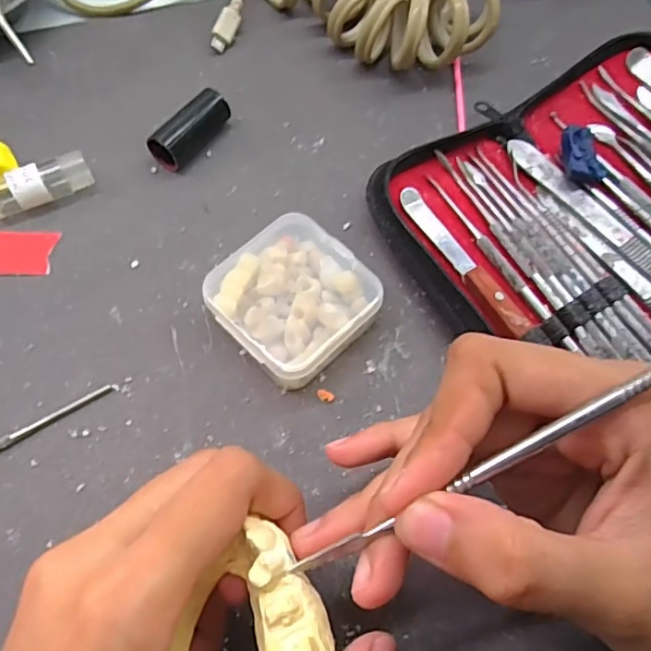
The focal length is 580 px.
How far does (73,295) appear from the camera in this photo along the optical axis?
242mm

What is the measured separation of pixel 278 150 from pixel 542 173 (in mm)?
123

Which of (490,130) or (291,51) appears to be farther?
(291,51)

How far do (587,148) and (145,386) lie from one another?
8.64 inches

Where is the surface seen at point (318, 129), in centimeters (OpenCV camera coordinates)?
(-0.4, -9.4, 28.0)

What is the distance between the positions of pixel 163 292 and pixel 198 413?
5.5cm

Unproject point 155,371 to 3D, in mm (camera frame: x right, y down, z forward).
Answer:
(-67, 18, 230)

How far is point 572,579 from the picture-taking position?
4.95 inches

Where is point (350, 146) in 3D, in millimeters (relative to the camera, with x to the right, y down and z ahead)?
(12, -85, 277)

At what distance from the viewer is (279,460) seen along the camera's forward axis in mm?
217

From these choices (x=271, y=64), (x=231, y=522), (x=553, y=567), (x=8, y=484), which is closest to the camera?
(x=553, y=567)

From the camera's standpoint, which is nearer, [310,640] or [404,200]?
[310,640]

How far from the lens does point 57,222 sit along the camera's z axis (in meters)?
0.258

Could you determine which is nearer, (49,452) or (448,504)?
(448,504)

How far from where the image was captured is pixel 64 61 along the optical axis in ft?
0.977

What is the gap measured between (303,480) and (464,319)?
0.088 m

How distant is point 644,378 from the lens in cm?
13.6

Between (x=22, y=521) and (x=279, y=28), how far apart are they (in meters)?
0.264

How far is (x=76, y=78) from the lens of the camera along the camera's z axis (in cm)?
29.4

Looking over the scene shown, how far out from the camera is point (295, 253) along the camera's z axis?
241 millimetres

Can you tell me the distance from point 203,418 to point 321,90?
0.175 metres

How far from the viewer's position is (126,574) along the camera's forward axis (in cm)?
13.6

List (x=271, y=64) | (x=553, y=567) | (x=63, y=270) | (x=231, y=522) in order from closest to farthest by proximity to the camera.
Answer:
(x=553, y=567), (x=231, y=522), (x=63, y=270), (x=271, y=64)
